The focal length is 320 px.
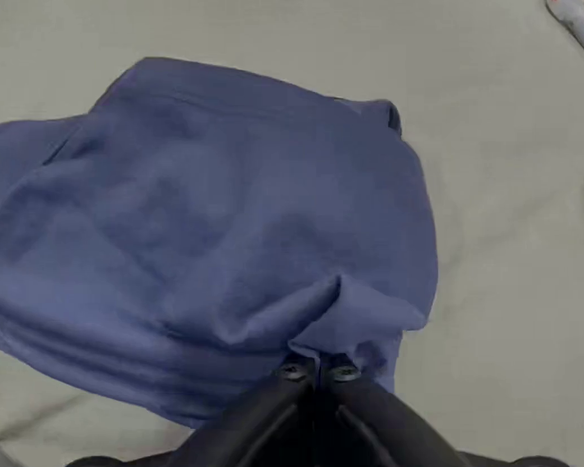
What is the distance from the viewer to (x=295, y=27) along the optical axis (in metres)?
0.201

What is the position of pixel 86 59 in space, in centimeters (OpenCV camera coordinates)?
(-16.8, -13.4, 19.7)

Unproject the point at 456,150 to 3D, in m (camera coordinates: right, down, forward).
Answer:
(0.092, -0.046, 0.159)

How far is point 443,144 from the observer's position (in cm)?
16.1

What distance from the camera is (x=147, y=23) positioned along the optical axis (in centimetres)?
21.0

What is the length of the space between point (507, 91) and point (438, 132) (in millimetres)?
86

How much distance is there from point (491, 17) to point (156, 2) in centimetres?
32.0

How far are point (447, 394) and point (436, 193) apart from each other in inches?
3.78

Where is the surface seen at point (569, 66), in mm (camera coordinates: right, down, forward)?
(268, -159, 200)

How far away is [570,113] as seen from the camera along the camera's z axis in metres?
0.174

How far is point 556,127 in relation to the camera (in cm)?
16.8

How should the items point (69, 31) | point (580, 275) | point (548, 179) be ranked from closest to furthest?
point (580, 275) → point (548, 179) → point (69, 31)

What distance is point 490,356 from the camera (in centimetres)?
11.8

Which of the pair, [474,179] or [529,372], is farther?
[474,179]

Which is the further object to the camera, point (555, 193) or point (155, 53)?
point (155, 53)

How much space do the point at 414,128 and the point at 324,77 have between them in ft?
0.211

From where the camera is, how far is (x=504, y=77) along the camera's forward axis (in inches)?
7.29

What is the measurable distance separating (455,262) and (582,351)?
9.2 centimetres

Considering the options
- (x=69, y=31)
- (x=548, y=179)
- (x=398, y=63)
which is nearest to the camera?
(x=548, y=179)

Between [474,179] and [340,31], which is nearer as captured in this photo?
[474,179]

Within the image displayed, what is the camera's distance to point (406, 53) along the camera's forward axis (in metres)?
0.191

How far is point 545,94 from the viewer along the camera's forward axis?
0.593 feet

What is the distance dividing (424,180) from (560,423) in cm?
14.7
